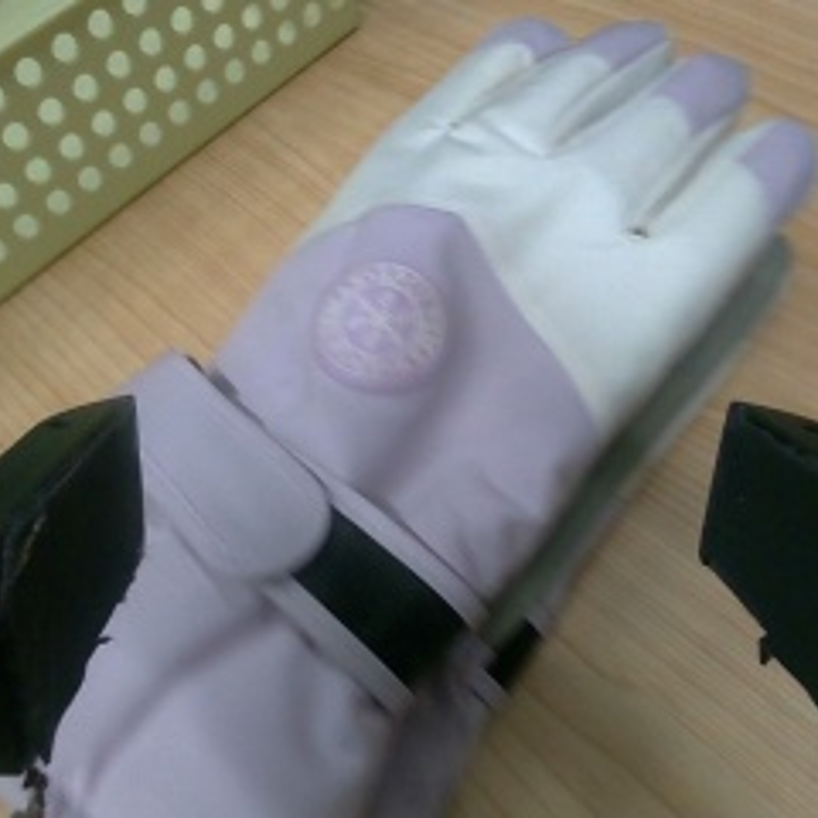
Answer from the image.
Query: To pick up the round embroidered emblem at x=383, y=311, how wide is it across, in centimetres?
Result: 2.8 cm.
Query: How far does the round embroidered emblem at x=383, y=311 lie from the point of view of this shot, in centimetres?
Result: 15.7 cm.
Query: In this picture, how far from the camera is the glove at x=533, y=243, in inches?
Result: 6.6 in.
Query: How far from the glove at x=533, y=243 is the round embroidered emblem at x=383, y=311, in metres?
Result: 0.040 m.
